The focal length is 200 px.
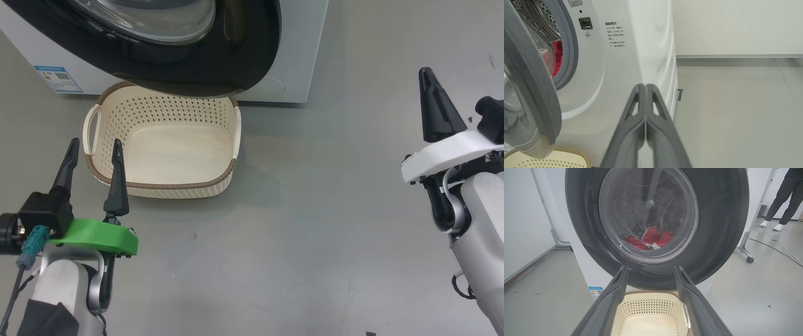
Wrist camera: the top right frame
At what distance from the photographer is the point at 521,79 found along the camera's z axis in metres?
0.213

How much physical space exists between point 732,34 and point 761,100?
30.7 cm

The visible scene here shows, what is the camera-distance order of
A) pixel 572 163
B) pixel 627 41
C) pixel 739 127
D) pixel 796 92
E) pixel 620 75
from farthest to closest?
pixel 796 92
pixel 739 127
pixel 572 163
pixel 620 75
pixel 627 41

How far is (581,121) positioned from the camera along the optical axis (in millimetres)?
484

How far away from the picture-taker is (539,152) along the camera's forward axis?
1.035 feet

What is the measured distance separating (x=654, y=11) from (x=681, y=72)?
624 millimetres

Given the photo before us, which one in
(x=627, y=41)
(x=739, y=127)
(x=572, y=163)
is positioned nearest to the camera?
(x=627, y=41)

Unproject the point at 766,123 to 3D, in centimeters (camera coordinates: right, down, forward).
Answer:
(37.5, 13.0, 70.7)

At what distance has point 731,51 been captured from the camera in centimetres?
95.3

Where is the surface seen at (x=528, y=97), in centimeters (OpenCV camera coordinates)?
(-15.0, 1.7, 22.9)

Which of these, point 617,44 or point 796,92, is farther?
point 796,92

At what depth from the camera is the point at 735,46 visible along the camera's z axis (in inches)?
36.89

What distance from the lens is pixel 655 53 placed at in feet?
1.480

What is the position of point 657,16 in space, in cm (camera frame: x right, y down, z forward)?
(0.9, -15.8, 46.3)

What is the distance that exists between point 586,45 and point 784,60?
3.229ft

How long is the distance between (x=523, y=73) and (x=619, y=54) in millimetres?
170

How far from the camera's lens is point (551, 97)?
9.77 inches

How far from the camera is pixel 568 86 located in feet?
1.478

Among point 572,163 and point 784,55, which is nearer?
point 572,163

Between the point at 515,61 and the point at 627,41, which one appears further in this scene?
the point at 627,41

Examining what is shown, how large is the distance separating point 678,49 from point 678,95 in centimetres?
25.2

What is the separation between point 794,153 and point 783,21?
0.516 m

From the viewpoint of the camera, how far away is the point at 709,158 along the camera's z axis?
24.57 inches
